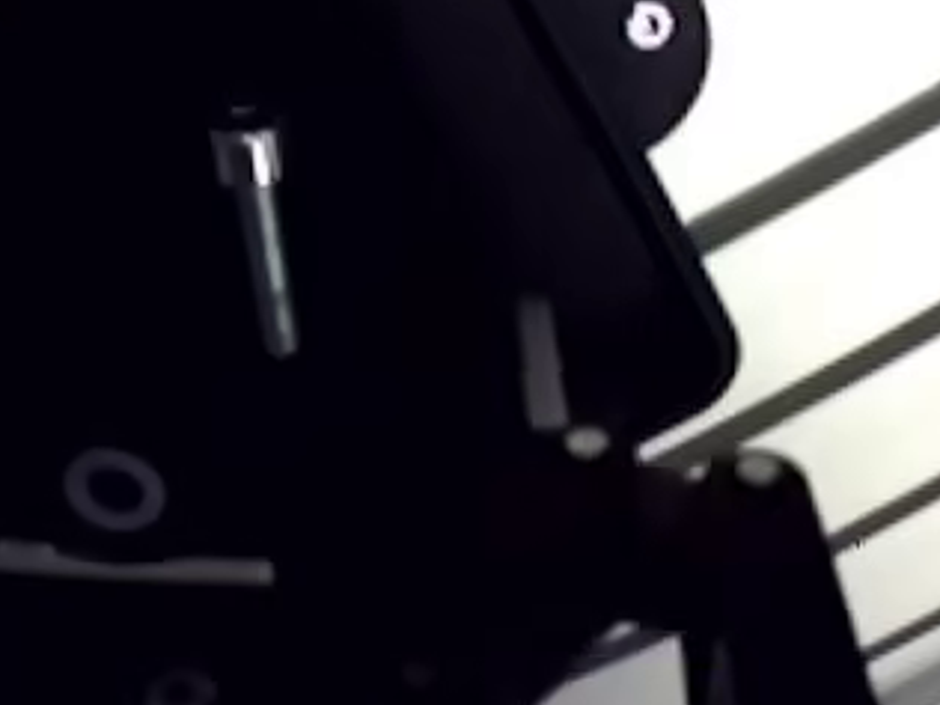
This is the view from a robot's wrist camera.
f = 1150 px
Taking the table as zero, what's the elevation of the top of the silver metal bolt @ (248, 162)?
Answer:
1.7 centimetres
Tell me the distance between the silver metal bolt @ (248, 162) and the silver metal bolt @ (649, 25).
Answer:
7.5 centimetres
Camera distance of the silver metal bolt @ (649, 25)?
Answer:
19.8 centimetres
